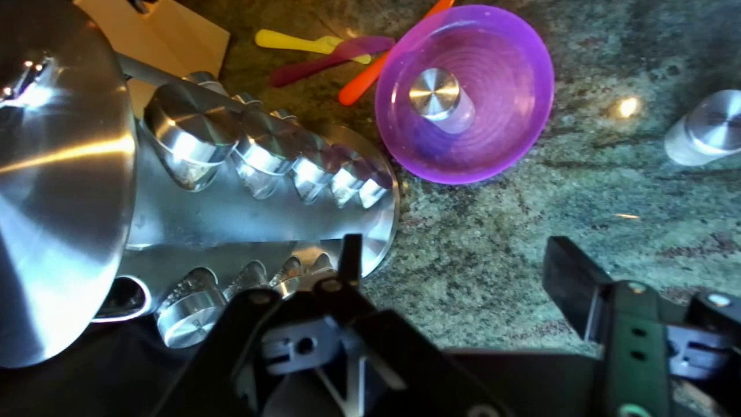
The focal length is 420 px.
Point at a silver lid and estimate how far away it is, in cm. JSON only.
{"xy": [714, 119], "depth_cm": 30.1}
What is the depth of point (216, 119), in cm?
23.1
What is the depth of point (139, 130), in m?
0.209
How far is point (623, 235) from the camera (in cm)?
40.0
